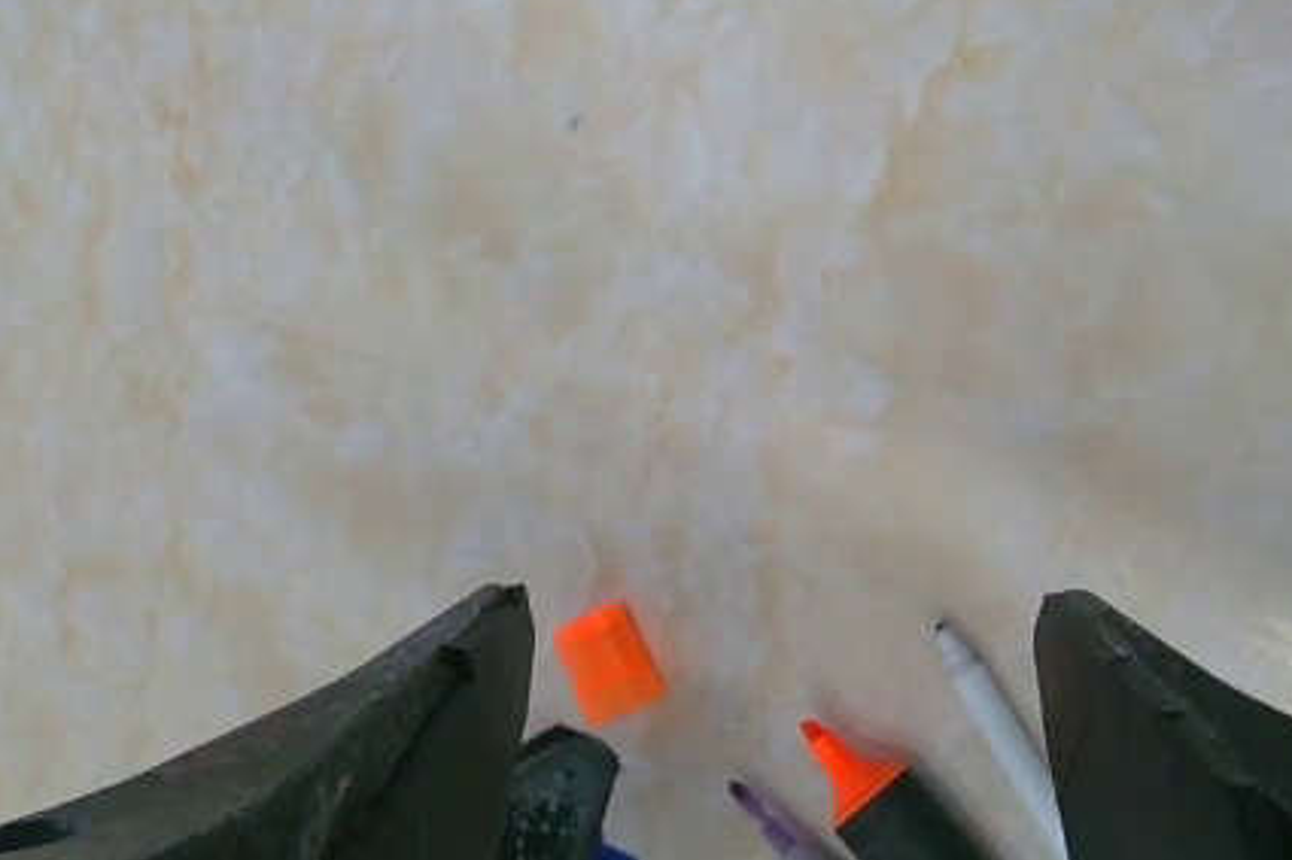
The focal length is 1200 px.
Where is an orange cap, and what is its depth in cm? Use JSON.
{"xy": [615, 676], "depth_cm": 34.8}
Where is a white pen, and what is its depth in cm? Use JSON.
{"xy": [980, 691], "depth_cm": 30.0}
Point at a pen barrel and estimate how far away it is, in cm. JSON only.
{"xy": [904, 837], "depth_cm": 30.2}
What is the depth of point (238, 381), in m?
0.428
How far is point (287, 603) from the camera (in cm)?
42.7
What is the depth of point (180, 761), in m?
0.095
